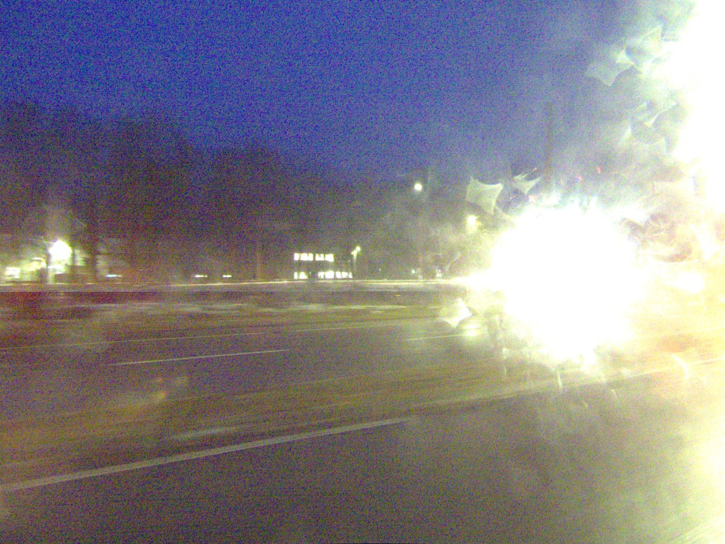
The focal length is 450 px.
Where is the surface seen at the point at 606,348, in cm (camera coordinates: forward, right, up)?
(854, 477, -144)

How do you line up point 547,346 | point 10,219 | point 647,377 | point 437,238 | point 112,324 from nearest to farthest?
point 647,377 → point 547,346 → point 112,324 → point 437,238 → point 10,219

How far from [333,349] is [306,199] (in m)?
53.0

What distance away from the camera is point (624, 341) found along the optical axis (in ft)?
30.2

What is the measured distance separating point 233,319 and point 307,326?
2.06 meters

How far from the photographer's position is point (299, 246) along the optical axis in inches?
2375

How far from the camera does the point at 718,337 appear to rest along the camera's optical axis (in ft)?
32.2

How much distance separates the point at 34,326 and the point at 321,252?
47031 mm

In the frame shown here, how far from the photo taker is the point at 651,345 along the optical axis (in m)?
8.78

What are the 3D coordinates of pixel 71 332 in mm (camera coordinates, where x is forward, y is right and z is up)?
(10255, -6521, -1304)

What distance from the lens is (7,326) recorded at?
10164mm

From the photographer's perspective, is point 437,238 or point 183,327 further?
point 437,238

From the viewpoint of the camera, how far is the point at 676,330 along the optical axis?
1082cm

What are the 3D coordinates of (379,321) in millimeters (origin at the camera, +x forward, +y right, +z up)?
(14259, 571, -1524)

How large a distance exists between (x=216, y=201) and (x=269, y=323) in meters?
39.3

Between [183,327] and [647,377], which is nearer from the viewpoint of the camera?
[647,377]

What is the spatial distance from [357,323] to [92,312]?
725cm

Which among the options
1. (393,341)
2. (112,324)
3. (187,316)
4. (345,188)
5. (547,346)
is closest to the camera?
(547,346)

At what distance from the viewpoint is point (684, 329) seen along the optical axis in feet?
35.8

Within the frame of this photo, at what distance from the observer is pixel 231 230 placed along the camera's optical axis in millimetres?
50855

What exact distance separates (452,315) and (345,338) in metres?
6.94

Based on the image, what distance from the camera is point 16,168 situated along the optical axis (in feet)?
132
